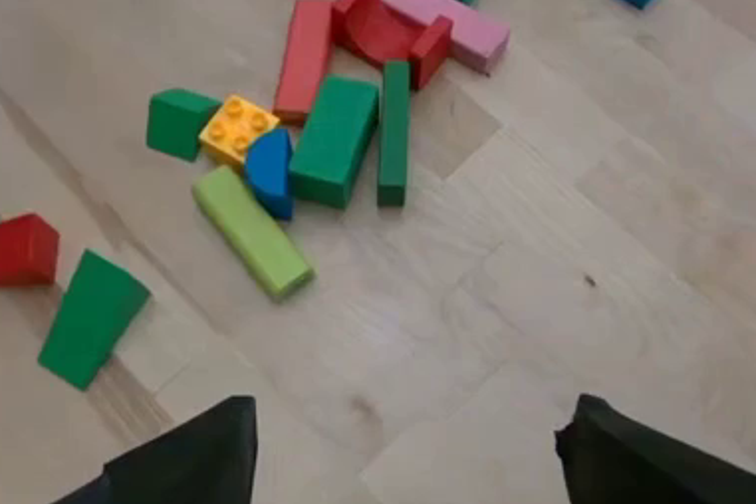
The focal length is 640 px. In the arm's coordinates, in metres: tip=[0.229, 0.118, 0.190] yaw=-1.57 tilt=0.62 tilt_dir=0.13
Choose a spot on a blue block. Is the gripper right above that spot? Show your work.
Blue block: at (268, 153)
Going straight down, the gripper lands at: (417, 454)
Error right in the picture ≈ -0.072 m
Error up in the picture ≈ 0.147 m
Picture right, in the arm's axes = (cos(yaw), sin(yaw)) = (cos(-1.57), sin(-1.57)) = (0.001, -1.000)
Picture up, in the arm's axes = (-sin(yaw), cos(yaw)) = (1.000, 0.001)
Move = error right × picture right + error up × picture up = -0.072 × (0.001, -1.000) + 0.147 × (1.000, 0.001) = (0.147, 0.072) m
Target = tip + move = (0.229, 0.118) + (0.147, 0.072) = (0.376, 0.190) m
Length of the move = √(0.147² + 0.072²) = 0.164 m
Lined up (within 0.02 m)? 0.164 ≥ 0.02, so no
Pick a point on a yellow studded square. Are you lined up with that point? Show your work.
Yellow studded square: at (243, 122)
Going straight down, the gripper lands at: (417, 454)
Error right in the picture ≈ -0.088 m
Error up in the picture ≈ 0.170 m
Picture right, in the arm's axes = (cos(yaw), sin(yaw)) = (cos(-1.57), sin(-1.57)) = (0.001, -1.000)
Picture up, in the arm's axes = (-sin(yaw), cos(yaw)) = (1.000, 0.001)
Move = error right × picture right + error up × picture up = -0.088 × (0.001, -1.000) + 0.170 × (1.000, 0.001) = (0.170, 0.088) m
Target = tip + move = (0.229, 0.118) + (0.170, 0.088) = (0.399, 0.206) m
Length of the move = √(0.170² + 0.088²) = 0.191 m
Lined up (within 0.02 m)? 0.191 ≥ 0.02, so no
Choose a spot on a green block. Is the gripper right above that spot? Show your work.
Green block: at (106, 296)
Going straight down, the gripper lands at: (417, 454)
Error right in the picture ≈ -0.153 m
Error up in the picture ≈ 0.075 m
Picture right, in the arm's axes = (cos(yaw), sin(yaw)) = (cos(-1.57), sin(-1.57)) = (0.001, -1.000)
Picture up, in the arm's axes = (-sin(yaw), cos(yaw)) = (1.000, 0.001)
Move = error right × picture right + error up × picture up = -0.153 × (0.001, -1.000) + 0.075 × (1.000, 0.001) = (0.075, 0.153) m
Target = tip + move = (0.229, 0.118) + (0.075, 0.153) = (0.304, 0.271) m
Length of the move = √(0.075² + 0.153²) = 0.170 m
Lined up (within 0.02 m)? 0.170 ≥ 0.02, so no
